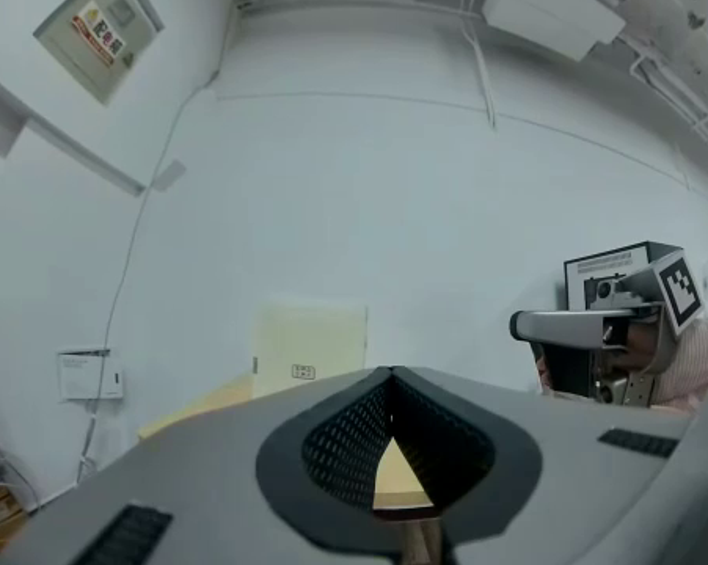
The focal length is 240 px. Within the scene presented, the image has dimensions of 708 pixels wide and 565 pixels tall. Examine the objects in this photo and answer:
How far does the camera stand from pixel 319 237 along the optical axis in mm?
992

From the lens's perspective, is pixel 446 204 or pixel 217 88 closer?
pixel 446 204

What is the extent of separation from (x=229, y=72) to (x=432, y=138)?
4.419ft

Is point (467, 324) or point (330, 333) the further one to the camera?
point (467, 324)

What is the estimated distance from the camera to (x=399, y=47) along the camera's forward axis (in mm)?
1083

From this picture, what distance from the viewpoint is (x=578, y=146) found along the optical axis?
0.950m

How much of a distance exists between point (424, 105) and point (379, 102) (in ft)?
0.827

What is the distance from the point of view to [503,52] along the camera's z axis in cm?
105.2

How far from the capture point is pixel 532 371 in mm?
877

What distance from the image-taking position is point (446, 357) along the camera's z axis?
913mm

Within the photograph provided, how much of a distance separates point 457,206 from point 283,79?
4.064 feet

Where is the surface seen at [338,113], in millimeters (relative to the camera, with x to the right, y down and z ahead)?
(-111, -861, 1049)

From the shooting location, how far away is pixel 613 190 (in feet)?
2.983

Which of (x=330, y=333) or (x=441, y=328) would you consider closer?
(x=330, y=333)

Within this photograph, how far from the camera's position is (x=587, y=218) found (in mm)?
911

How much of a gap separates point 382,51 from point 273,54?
70.6 cm

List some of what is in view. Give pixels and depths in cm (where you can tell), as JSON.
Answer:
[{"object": "table", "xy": [197, 408]}, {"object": "single folder", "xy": [313, 349], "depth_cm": 49.2}]

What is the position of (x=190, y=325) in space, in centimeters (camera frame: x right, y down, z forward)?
(-72.0, 20.2, 98.2)
